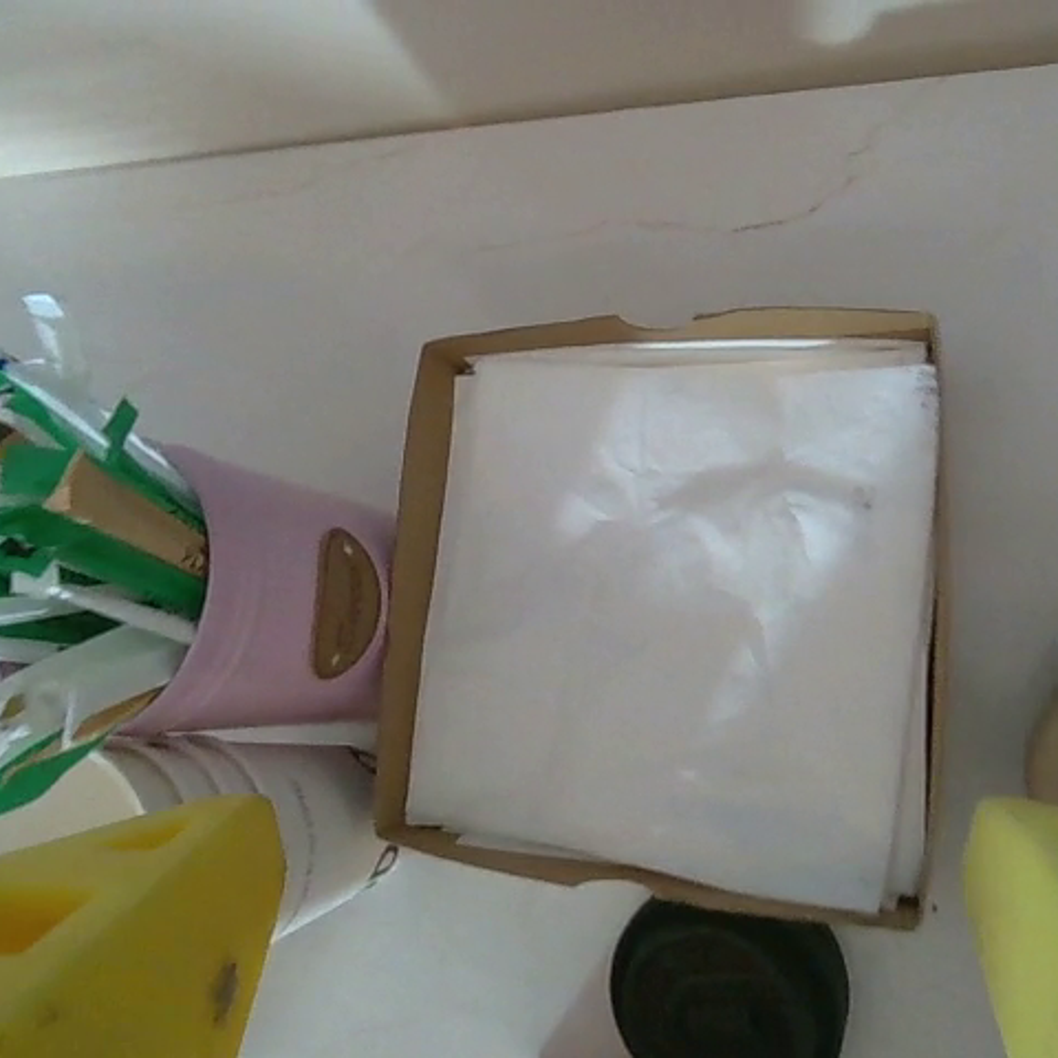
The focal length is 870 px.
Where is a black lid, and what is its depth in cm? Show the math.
Pixel: (730, 988)
Opposite edges: (609, 977), (847, 977)
Size in pixels = 847 − 609 = 238 px
Actual size ≈ 9.0 cm
Distance from the camera = focal length × actual size ÷ size in pixels = 870 × 9.0 ÷ 238 = 32.9 cm
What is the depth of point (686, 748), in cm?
33.5
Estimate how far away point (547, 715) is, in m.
0.358
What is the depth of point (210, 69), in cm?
43.8
